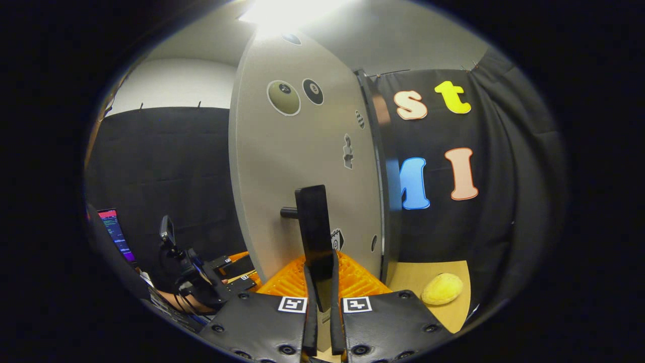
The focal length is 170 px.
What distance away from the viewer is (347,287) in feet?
0.260

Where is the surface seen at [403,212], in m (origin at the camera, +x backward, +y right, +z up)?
(-0.762, 0.424, -0.158)

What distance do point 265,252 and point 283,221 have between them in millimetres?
32

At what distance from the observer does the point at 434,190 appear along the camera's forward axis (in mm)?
677

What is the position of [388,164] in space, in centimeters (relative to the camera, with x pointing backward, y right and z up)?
(-42.0, 18.1, 6.9)

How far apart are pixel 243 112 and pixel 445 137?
907 millimetres

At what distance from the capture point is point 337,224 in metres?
0.199

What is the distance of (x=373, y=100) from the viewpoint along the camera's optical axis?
1.274ft

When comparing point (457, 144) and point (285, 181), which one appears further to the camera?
point (457, 144)

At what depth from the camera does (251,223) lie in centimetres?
9.6

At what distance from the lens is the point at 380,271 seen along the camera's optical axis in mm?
395

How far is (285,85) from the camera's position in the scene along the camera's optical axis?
0.137 meters

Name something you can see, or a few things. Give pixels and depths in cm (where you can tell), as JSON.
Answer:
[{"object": "door", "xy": [298, 166], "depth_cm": 14.4}, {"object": "lit screen", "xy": [116, 234]}]

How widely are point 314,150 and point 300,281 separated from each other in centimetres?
14.0

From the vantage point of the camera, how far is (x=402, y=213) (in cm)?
76.5

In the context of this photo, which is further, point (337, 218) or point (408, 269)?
point (408, 269)

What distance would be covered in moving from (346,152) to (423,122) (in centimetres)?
75.1

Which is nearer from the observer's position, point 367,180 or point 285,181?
point 285,181
